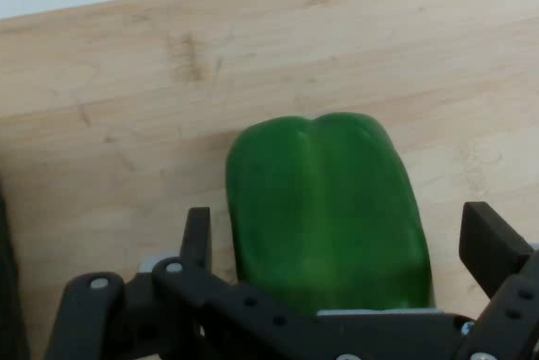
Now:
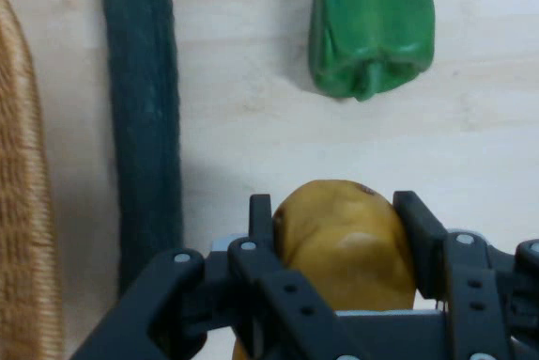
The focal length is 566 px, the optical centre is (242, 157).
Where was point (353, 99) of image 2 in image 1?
hidden
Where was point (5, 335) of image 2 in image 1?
out of view
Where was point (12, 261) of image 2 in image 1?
out of view
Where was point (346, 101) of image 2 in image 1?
hidden
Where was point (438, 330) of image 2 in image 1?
on the gripper
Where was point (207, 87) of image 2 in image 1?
out of view
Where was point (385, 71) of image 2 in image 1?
hidden
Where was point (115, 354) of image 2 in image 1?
on the gripper
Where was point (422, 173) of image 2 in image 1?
out of view
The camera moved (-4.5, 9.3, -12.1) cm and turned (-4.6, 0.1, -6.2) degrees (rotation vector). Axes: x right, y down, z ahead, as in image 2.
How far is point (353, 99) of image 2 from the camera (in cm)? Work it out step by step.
Match in image 1: hidden, so can't triangulate
Estimated depth ~ 34.1 cm
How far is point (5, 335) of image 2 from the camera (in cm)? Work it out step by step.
Match in image 1: out of view, so can't triangulate
Estimated depth ~ 30.4 cm
